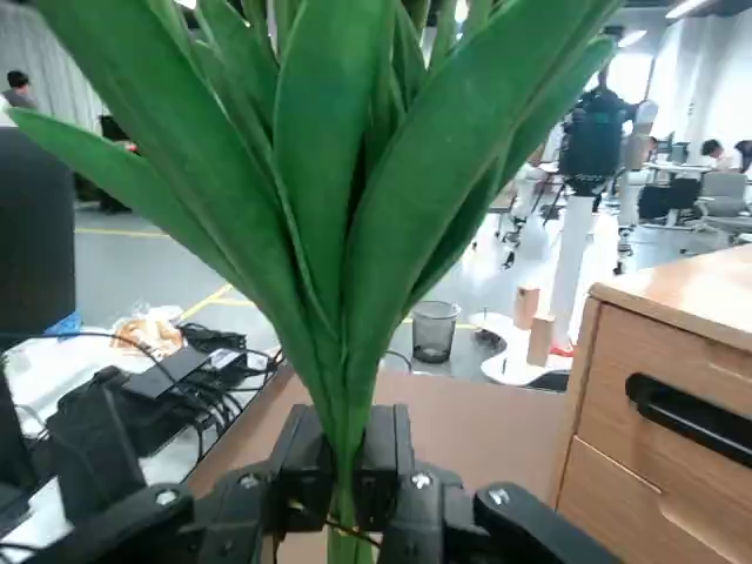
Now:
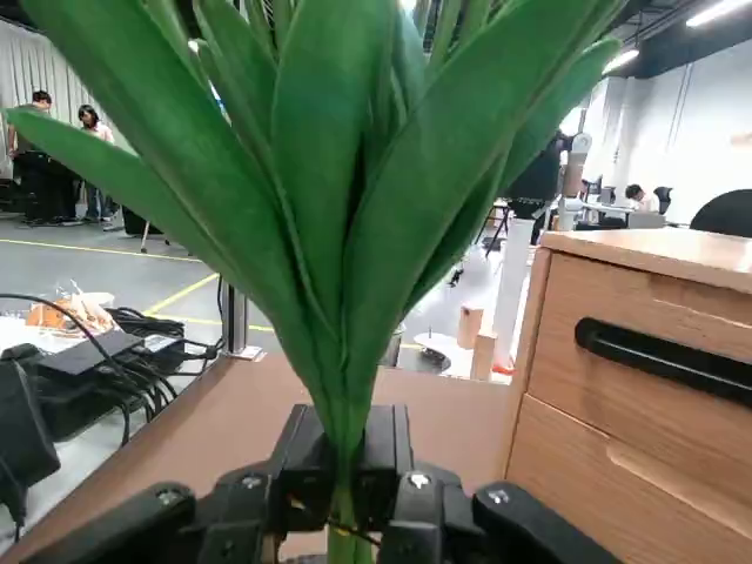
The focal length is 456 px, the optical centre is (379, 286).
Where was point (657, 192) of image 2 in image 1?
[739, 147]
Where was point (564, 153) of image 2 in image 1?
[628, 123]
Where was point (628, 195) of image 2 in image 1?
[703, 152]
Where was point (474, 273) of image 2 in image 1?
[530, 245]
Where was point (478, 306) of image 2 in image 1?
[535, 284]
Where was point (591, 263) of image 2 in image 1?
[643, 319]
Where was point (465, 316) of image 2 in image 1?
[521, 296]
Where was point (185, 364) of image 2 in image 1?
[247, 381]
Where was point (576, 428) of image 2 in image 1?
[626, 478]
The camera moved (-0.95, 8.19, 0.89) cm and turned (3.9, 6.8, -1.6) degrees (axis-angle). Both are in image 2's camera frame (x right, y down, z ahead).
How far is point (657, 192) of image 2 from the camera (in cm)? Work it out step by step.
Same point in image 1: (739, 147)
Lens distortion: small
Corrected for the turn = (739, 147) rotated by (-3.9, -6.8, 1.6) degrees = (656, 198)
Disparity in y = 198 - 192 = 6 px, too small to triangulate
Estimated depth ≈ 631.1 cm
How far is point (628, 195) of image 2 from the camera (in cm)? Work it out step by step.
Same point in image 1: (703, 152)
Lens distortion: small
Corrected for the turn = (703, 152) rotated by (-3.9, -6.8, 1.6) degrees = (626, 201)
Disparity in y = 201 - 195 = 6 px, too small to triangulate
Estimated depth ≈ 653.2 cm
